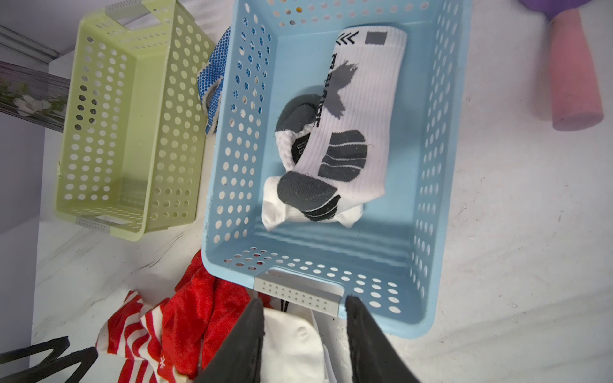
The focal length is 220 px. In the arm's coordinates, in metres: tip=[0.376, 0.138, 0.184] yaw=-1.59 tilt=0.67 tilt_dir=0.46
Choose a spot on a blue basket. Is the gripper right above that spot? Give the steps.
Blue basket: pixel (431, 133)
Where the gripper would land: (353, 251)
Error right in the picture ≈ 0.078 m
Error up in the picture ≈ 0.110 m
Picture right, in the arm's axes = (cos(yaw), sin(yaw)) = (cos(-1.59), sin(-1.59)) = (-0.019, -1.000)
Picture up, in the arm's axes = (-sin(yaw), cos(yaw)) = (1.000, -0.019)
Move = error right × picture right + error up × picture up = 0.078 × (-0.019, -1.000) + 0.110 × (1.000, -0.019) = (0.109, -0.080) m
Target = tip + move = (0.376, 0.138) + (0.109, -0.080) = (0.485, 0.058) m
Distance to move = √(0.109² + (-0.080)²) = 0.135 m
Lined up (within 0.02 m)? 0.135 ≥ 0.02, so no
